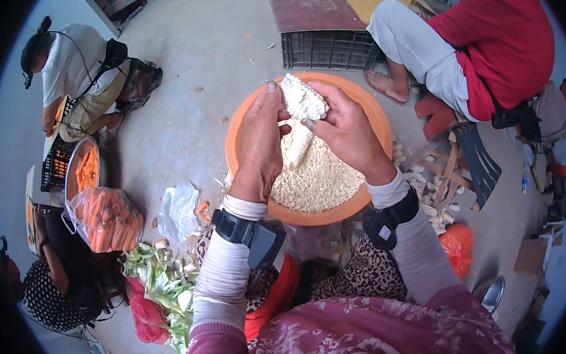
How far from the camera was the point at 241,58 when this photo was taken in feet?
2.913

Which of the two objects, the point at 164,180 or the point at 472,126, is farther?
the point at 164,180

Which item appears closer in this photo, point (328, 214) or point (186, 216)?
point (328, 214)

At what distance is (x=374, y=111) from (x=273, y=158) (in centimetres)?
47.2

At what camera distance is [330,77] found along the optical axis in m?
0.611

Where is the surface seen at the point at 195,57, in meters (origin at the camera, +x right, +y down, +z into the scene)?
(-0.506, -0.671, 0.906)

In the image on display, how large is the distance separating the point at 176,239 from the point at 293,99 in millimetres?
776

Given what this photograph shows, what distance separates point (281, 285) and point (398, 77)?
86.7 centimetres

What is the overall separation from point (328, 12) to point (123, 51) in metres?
1.017

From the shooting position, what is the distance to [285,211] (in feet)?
1.995

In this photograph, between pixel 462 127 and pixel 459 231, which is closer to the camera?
pixel 462 127

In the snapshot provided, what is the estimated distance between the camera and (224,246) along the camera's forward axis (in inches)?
9.44

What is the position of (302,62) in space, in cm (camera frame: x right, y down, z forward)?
(8.4, -53.3, 81.7)

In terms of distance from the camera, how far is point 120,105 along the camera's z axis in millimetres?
873

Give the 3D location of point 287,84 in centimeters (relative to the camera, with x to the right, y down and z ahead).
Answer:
(0.6, -12.1, 24.2)

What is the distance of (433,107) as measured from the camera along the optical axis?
62.0 cm

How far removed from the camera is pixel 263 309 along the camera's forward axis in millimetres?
321

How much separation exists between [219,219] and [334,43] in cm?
80.8

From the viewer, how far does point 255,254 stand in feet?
0.775

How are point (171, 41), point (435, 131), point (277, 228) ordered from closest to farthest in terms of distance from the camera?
point (277, 228), point (435, 131), point (171, 41)

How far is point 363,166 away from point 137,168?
1.024 m

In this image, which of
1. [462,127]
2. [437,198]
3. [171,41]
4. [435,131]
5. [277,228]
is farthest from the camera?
[171,41]

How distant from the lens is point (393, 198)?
0.766 feet
